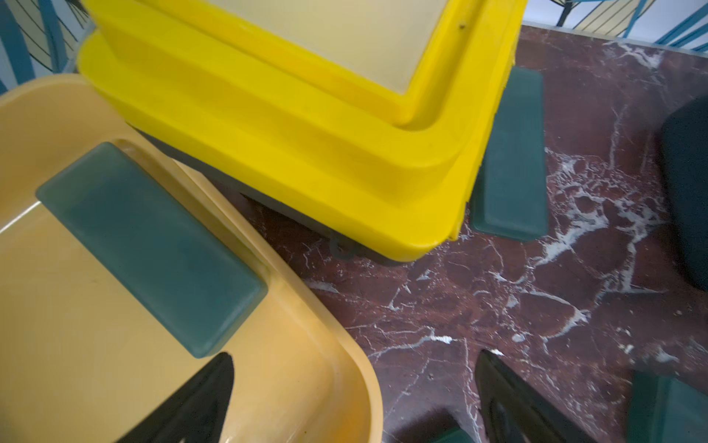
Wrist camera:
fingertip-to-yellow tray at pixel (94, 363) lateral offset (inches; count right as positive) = -8.4
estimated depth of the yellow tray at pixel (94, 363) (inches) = 8.0
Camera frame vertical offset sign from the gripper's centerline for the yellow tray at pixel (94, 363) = down
